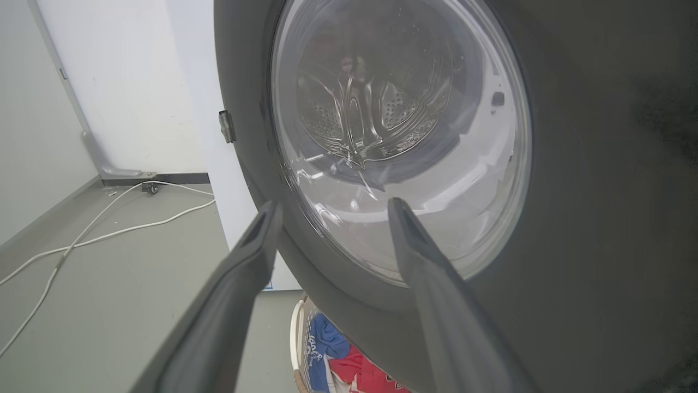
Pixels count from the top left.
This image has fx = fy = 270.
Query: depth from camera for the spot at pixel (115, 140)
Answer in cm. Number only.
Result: 100
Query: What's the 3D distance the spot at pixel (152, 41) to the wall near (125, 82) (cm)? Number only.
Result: 18
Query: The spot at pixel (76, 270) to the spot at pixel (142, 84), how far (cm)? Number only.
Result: 62
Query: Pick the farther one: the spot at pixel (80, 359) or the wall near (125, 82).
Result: wall near (125, 82)
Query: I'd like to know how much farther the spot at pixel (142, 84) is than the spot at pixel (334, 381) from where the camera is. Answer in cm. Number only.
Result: 43
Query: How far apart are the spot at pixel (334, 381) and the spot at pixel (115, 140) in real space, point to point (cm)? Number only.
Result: 114
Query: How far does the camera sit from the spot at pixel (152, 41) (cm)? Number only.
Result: 83
